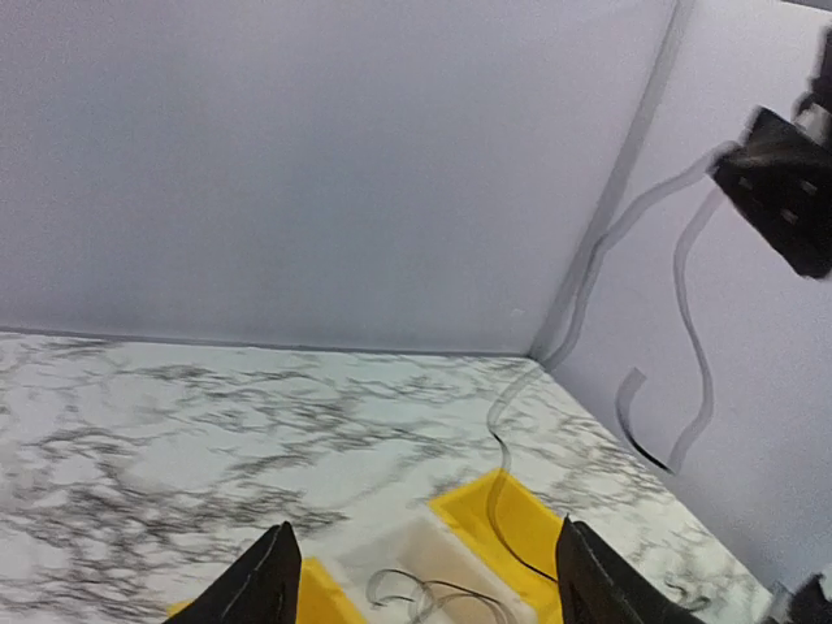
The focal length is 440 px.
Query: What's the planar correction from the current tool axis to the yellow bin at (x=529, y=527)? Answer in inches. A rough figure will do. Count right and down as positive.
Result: 4, 12
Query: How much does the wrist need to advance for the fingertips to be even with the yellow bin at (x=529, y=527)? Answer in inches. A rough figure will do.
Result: 9
